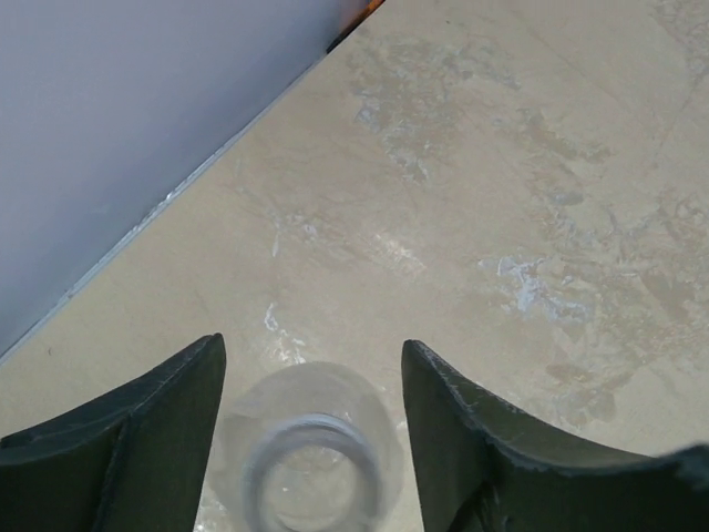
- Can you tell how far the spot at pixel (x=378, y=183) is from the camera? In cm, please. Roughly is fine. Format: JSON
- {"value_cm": 34}
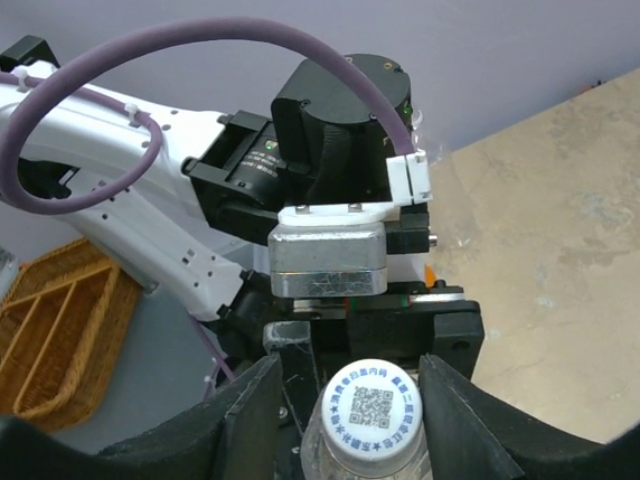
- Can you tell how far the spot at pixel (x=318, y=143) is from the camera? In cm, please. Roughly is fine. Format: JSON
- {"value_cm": 25}
